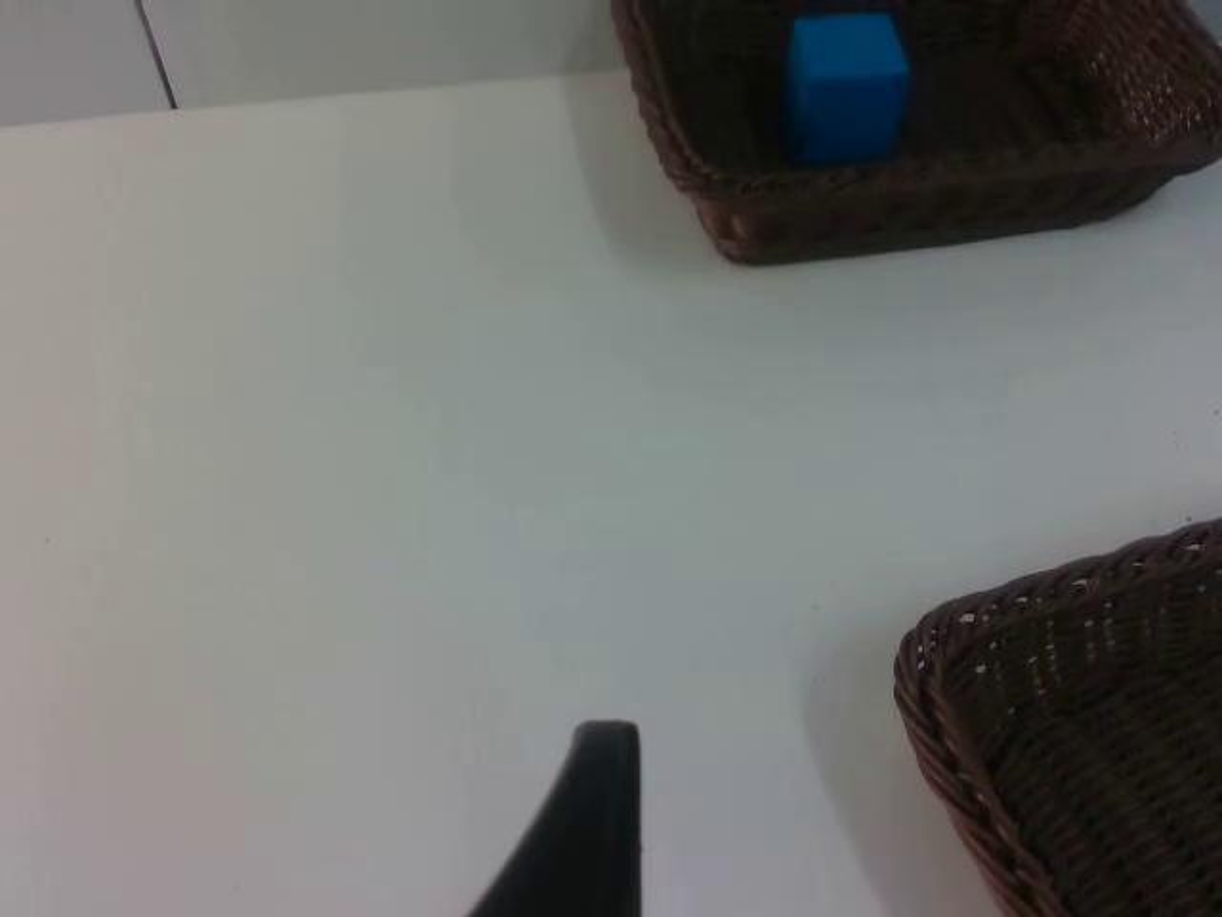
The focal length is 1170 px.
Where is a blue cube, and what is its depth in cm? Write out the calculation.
Location: (846, 75)
Edge pixels: (785, 89), (907, 89)
Size in the image = 907 - 785 = 122 px
Real size ≈ 5.9 cm
Depth = focal length · real size / size in the image = 1170 · 5.9 / 122 = 56.6 cm
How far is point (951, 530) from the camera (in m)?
0.501
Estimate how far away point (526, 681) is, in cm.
45.7
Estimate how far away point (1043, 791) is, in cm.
42.1
